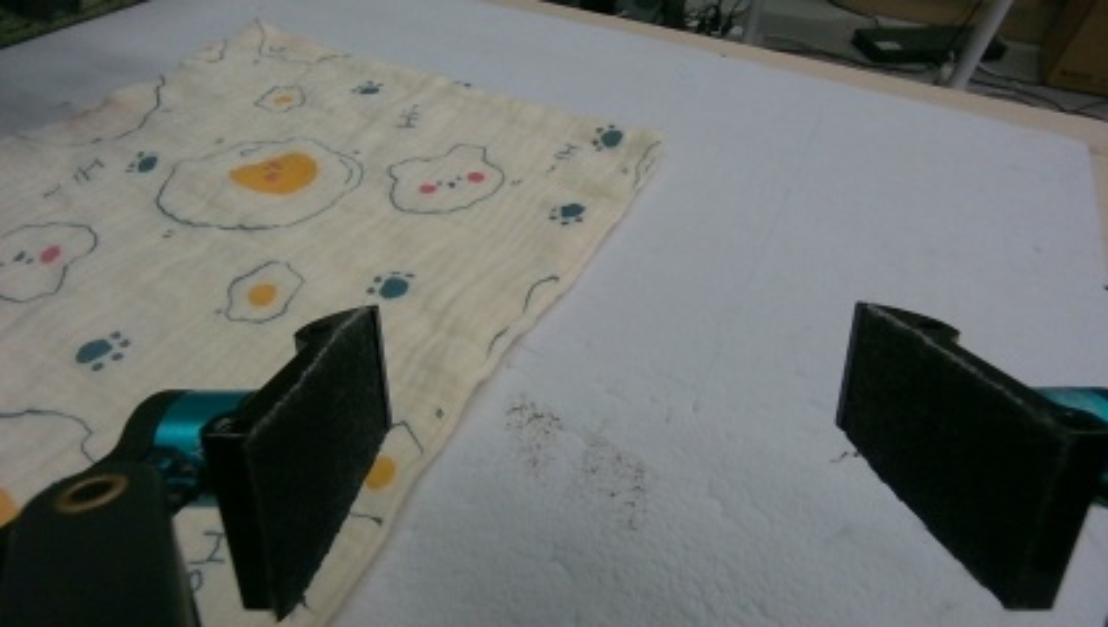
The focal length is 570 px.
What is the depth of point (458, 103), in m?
0.313
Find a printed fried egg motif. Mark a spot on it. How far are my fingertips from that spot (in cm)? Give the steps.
Where the fingertips would meet: at (598, 345), depth ≈ 11.2 cm
Printed fried egg motif: at (267, 184), depth ≈ 26.0 cm
Forward = object depth − fingertip depth = 26.0 − 11.2 = 14.8 cm
Right of the fingertips ≈ -14.0 cm
Down from the fingertips ≈ -6.6 cm
Straight-line distance = √(forward² + right² + down²) = √(14.8² + (-14.0)² + (-6.6)²) = 21.4 cm
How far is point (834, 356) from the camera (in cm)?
19.4
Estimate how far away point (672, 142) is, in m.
0.286
